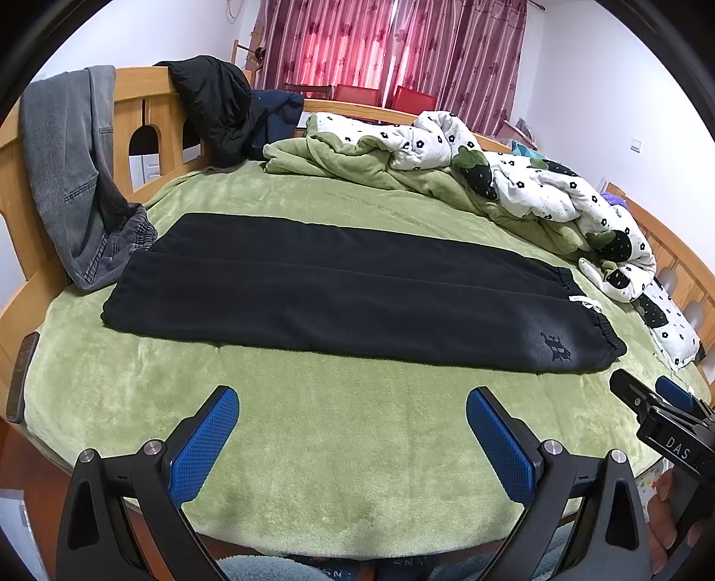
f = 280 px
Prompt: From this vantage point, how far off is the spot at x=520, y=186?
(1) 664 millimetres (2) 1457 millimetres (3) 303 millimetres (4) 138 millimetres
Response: 1

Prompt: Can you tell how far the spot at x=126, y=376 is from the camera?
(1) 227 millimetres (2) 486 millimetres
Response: 1

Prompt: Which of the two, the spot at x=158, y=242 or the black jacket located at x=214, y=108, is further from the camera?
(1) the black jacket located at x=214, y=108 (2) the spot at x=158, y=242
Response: 1

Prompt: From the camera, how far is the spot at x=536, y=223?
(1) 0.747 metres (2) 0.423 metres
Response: 1

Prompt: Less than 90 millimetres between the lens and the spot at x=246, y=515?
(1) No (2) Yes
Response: 1

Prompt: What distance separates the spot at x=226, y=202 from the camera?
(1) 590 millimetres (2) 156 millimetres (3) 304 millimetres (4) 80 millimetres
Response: 1

